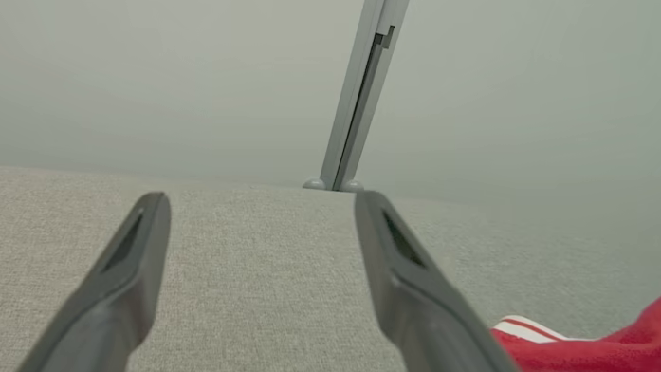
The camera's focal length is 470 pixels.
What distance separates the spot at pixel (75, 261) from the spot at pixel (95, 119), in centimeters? 40.4 cm
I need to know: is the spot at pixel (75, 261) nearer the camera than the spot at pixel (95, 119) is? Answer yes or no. yes
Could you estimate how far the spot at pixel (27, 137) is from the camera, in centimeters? 60.1 cm
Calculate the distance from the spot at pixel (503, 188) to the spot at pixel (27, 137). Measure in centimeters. 79.5 cm
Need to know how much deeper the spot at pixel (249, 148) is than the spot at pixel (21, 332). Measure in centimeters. 49.1 cm
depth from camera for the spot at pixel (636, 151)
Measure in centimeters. 94.1 cm
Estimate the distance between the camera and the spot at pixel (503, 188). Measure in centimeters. 90.4 cm
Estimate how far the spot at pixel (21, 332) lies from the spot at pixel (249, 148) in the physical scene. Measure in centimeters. 50.9 cm
